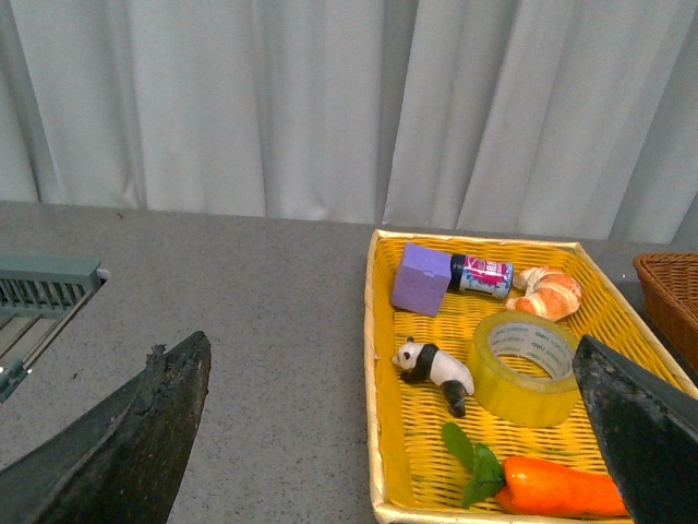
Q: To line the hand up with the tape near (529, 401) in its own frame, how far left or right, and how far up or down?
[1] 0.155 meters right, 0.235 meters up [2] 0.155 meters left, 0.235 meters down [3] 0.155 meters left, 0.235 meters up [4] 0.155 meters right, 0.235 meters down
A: [4] 0.155 meters right, 0.235 meters down
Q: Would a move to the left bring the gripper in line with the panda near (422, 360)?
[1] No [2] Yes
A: [1] No
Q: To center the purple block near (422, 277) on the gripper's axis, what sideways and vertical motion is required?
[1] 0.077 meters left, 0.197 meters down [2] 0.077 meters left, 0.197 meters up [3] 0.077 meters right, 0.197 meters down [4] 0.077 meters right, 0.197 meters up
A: [3] 0.077 meters right, 0.197 meters down
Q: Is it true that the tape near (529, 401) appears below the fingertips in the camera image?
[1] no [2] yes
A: [2] yes
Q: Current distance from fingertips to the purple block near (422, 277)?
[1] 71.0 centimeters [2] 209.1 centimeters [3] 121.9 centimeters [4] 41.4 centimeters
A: [4] 41.4 centimeters
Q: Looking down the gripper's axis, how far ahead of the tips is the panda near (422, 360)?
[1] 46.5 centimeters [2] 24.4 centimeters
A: [2] 24.4 centimeters
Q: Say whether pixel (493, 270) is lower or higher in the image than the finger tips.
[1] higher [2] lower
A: [1] higher
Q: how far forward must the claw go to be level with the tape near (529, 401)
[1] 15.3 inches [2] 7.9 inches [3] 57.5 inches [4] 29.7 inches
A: [2] 7.9 inches
